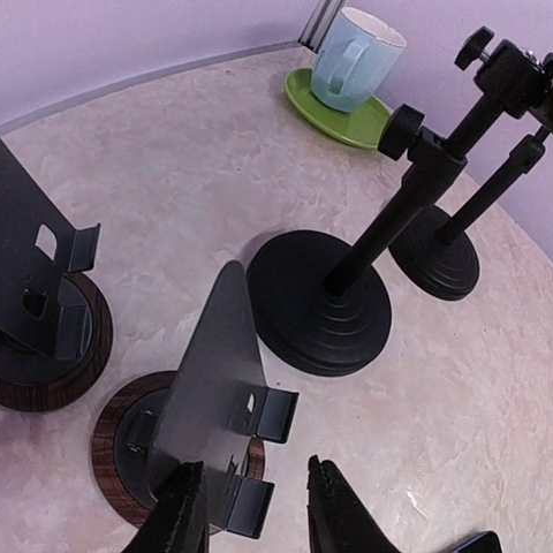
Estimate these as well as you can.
sideways offset the green coaster at (360, 127) vs gripper
Say it as you would aloud. right thirteen centimetres
Compute the up-down displacement of the green coaster at (360, 127) from the gripper's pointing axis in the tool frame. Say it as you would aloud. up five centimetres
How far forward along the approach axis does the green coaster at (360, 127) sit relative to the gripper's fingertips? Say it as you would aloud. forty-one centimetres
